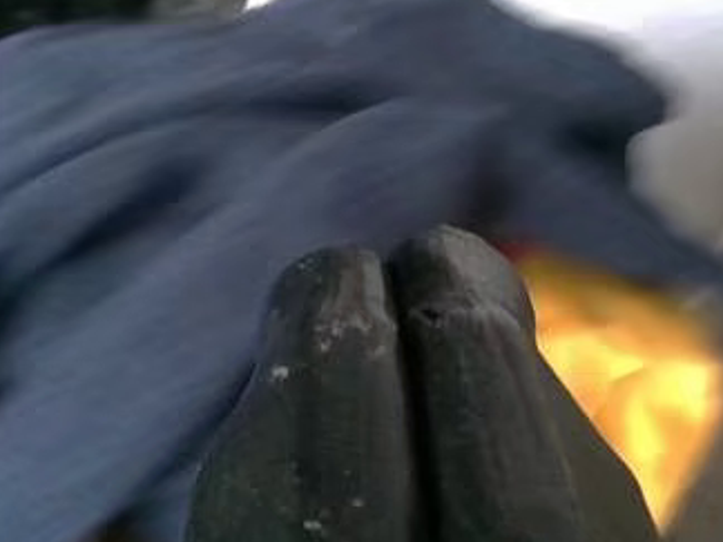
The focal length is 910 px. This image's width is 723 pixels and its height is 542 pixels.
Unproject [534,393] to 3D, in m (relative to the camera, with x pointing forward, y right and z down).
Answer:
(0.070, 0.013, 0.009)

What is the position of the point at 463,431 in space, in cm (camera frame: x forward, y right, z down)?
(6.5, 0.7, 1.1)

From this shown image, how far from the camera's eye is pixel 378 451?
63mm

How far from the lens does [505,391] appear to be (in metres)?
0.068

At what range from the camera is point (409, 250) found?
9.5 cm

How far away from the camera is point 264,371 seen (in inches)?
2.91

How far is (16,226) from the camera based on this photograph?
14.3 centimetres

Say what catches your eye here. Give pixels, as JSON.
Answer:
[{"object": "navy garment", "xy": [54, 308]}]

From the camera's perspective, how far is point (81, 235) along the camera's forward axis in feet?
0.468

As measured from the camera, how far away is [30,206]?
5.66 inches

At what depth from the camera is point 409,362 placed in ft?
0.245
